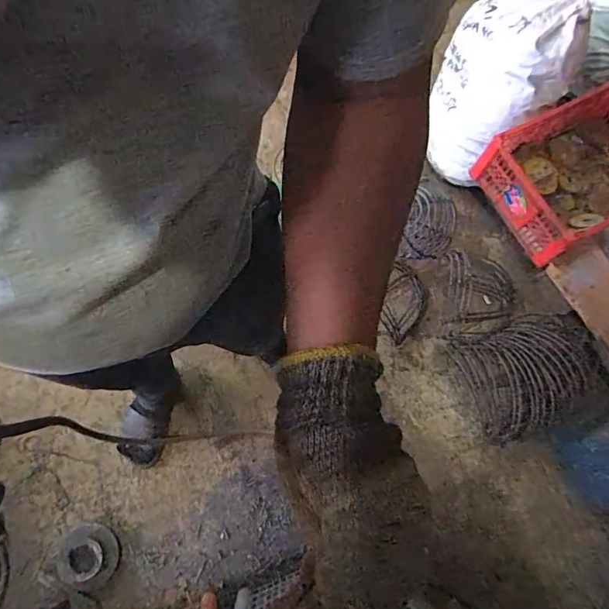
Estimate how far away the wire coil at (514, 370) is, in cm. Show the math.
Opposite edges: (461, 386), (586, 331)
Real size ≈ 34.6 cm
Size in pixels = √((586 − 461)² + (386 − 331)²) = 137 px
Focal length ≈ 460 px
Depth = focal length × real size / size in pixels = 460 × 34.6 / 137 = 116.2 cm
